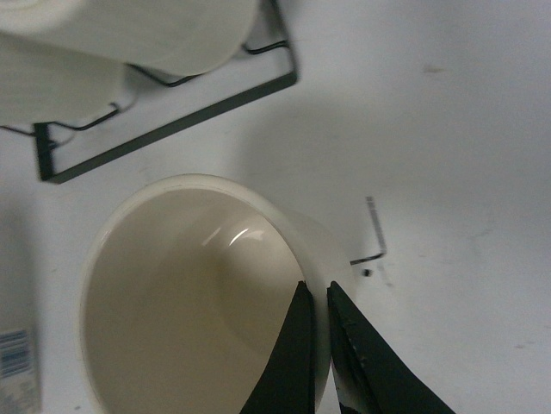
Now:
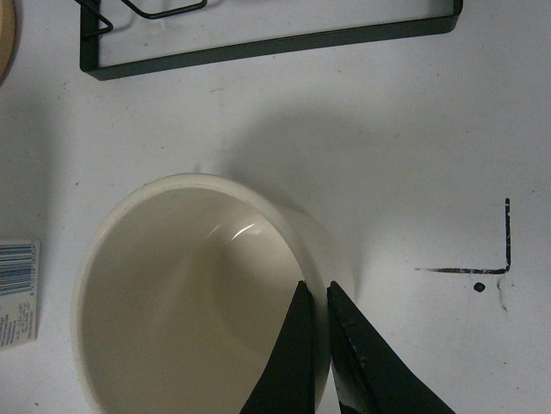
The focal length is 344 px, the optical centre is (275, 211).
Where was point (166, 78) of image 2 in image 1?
[105, 170]
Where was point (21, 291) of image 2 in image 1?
[21, 372]
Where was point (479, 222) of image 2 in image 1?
[351, 217]
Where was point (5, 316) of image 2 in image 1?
[9, 395]
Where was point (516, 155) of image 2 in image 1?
[363, 161]
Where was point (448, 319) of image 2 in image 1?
hidden
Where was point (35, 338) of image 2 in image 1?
[41, 410]
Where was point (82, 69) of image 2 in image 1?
[42, 180]
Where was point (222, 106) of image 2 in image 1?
[149, 180]
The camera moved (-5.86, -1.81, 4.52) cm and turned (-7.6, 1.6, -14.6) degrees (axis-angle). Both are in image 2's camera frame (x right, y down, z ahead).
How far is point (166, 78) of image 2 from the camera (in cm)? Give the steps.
In image 1: (105, 170)
Lens distortion: small
With the camera's turn undone = (105, 170) rotated by (7.6, -1.6, 14.6) degrees = (110, 77)
Parallax in x = 110 − 166 = -56 px
Pixels from centre = 110 − 275 = -165 px
Depth = (focal length × move right − pixels from centre × move ahead) ÷ parallax = (344 × (-5.86) − (-165) × 4.52) ÷ (-56) = (-2015.84 − (-745.8)) ÷ (-56) = -1270.04 ÷ (-56) = 22.7 cm
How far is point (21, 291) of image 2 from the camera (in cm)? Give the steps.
In image 1: (21, 372)
Lens distortion: small
With the camera's turn undone = (21, 372) rotated by (7.6, -1.6, 14.6) degrees = (-10, 255)
Parallax in y = 255 − 291 = -36 px
Pixels from centre = 255 − 211 = 44 px
Depth = (focal length × move down − pixels from centre × move ahead) ÷ parallax = (344 × (-1.81) − 44 × 4.52) ÷ (-36) = (-622.64 − 198.88) ÷ (-36) = -821.52 ÷ (-36) = 22.8 cm
